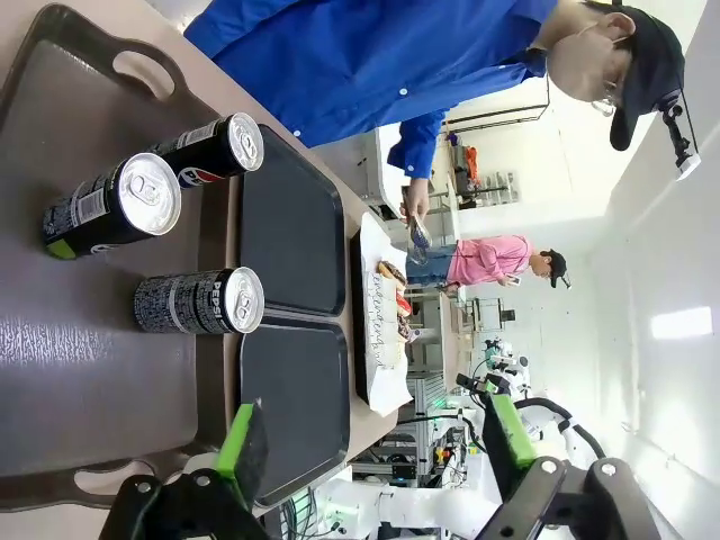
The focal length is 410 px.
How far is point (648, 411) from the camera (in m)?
3.204
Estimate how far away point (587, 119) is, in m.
3.732
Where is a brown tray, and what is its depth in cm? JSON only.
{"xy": [79, 372], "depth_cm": 26.7}
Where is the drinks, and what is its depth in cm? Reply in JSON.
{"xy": [200, 303], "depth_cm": 29.1}
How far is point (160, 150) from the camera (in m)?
0.324
